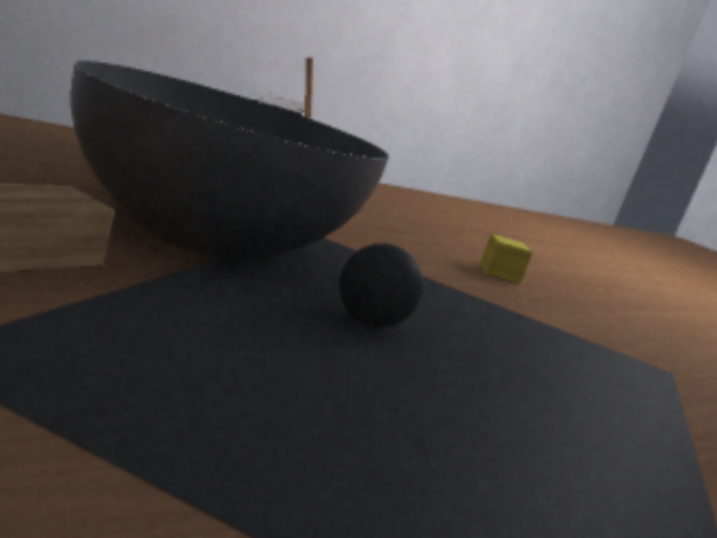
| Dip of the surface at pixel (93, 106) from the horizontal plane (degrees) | 82° |
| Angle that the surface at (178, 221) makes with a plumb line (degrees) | 47° |
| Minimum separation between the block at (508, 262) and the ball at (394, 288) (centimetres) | 19.3 centimeters |
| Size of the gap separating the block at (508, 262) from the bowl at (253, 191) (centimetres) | 14.5 centimeters |
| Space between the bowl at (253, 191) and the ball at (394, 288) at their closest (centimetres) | 2.3 centimeters |
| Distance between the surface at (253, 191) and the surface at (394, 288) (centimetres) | 7.6 centimeters |
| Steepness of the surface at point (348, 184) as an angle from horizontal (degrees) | 81° |
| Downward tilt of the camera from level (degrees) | 14° |
